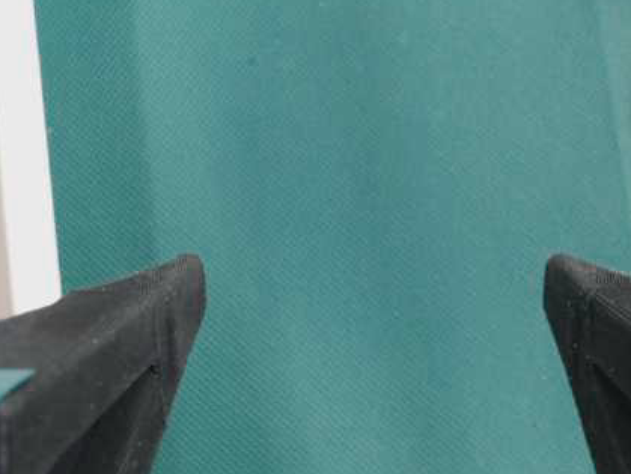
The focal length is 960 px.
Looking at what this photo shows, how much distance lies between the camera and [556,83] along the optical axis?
0.24m

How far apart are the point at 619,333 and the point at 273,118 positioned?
14.3cm

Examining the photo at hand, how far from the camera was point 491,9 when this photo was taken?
0.25 meters

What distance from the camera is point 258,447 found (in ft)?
0.77

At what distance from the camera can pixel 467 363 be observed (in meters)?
0.23

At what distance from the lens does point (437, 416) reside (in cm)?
23.4

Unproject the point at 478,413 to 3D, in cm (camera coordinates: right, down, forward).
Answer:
(4.0, 4.3, 23.3)

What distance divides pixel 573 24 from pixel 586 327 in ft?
0.43

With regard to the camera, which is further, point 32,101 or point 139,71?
point 139,71

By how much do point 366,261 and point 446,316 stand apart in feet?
0.08

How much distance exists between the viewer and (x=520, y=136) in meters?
0.24

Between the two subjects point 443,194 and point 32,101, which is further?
point 443,194

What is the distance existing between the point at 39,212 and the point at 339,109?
81 mm

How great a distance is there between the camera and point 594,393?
0.14 metres

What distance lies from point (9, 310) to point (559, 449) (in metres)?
0.13

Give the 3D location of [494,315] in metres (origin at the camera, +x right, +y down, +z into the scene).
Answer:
(0.044, 0.019, 0.236)

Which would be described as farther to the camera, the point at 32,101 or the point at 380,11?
the point at 380,11

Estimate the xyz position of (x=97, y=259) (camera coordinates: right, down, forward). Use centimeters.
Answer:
(-5.5, 0.6, 24.5)

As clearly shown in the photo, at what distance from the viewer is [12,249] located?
20.5 centimetres

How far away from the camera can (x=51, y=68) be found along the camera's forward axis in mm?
253
